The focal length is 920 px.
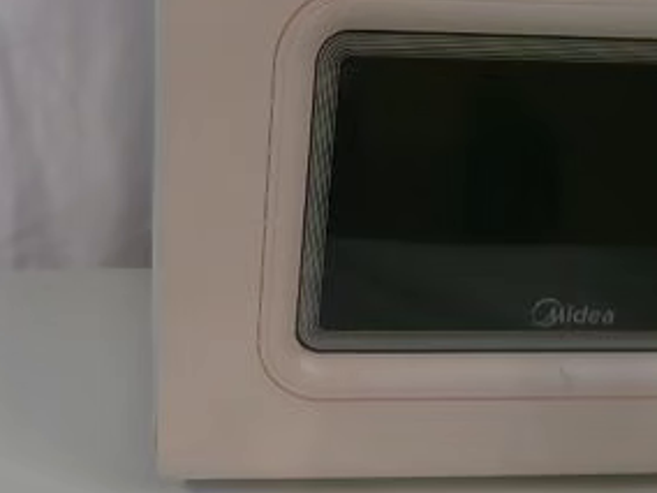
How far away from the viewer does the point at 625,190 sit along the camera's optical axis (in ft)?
1.187

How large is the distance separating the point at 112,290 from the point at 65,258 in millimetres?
108

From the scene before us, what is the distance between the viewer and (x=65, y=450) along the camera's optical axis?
0.415m

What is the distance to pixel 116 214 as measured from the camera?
670 millimetres

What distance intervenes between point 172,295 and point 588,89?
0.553 feet

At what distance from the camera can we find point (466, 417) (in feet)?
1.242

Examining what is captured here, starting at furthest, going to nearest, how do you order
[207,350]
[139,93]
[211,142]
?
[139,93] > [207,350] > [211,142]

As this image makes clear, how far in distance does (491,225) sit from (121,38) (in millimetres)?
365

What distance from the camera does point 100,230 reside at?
67.2 centimetres

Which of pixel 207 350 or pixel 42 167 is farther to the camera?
pixel 42 167

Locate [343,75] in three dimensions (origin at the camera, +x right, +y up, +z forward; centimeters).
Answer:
(0.4, 5.9, 32.3)

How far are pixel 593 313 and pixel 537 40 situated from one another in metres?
0.115

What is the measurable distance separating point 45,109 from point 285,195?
35.9 cm

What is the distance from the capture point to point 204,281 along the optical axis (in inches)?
13.50

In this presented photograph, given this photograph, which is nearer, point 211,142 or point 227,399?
point 211,142

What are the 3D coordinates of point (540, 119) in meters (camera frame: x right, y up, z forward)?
(0.075, 0.046, 0.344)

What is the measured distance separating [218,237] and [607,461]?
0.622 ft

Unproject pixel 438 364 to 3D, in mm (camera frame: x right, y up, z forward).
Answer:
(42, -47, 370)

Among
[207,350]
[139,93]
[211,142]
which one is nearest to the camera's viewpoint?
[211,142]

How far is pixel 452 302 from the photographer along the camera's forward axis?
36.6 centimetres

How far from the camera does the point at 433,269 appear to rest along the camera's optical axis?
1.181 ft

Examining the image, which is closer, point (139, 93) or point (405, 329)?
point (405, 329)

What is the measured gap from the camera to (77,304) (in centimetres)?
55.5
